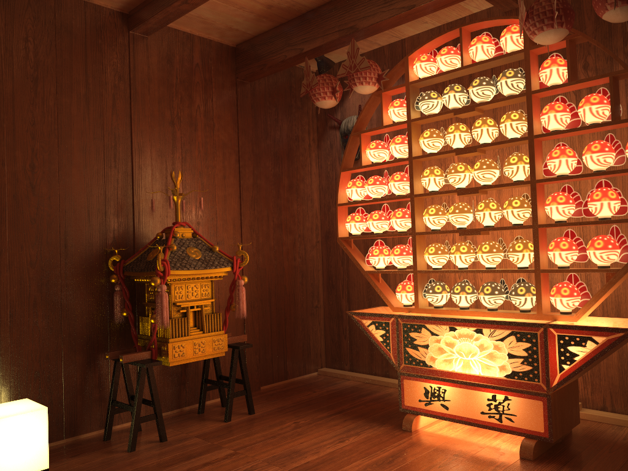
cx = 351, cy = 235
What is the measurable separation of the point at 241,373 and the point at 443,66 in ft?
7.14

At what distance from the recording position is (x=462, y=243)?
297 centimetres

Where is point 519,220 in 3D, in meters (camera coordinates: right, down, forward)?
(0.85, -0.08, 2.75)

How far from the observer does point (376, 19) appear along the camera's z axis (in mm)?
3090

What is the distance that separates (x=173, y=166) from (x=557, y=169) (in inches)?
93.2

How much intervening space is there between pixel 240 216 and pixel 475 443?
7.29 ft

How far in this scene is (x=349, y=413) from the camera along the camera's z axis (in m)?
3.32

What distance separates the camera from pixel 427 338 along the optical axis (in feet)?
9.64

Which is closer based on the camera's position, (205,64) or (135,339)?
(135,339)

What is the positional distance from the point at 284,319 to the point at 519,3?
109 inches

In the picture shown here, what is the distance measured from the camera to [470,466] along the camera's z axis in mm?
2441

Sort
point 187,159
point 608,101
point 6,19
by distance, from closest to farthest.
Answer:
point 608,101 < point 6,19 < point 187,159

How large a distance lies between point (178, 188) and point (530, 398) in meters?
2.25

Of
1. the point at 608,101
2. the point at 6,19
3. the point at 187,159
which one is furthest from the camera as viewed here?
the point at 187,159

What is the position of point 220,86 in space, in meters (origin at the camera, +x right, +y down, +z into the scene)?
(-0.94, -1.06, 3.87)

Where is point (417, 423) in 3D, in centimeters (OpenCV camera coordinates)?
(36, 103, 297)

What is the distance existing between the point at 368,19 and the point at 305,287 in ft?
7.02

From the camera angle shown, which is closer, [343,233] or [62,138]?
[62,138]

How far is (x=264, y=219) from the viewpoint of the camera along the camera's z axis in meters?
4.11

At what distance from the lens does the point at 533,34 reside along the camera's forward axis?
241 centimetres

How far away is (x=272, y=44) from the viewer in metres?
3.70

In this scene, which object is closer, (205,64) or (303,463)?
(303,463)

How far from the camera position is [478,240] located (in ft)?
11.7
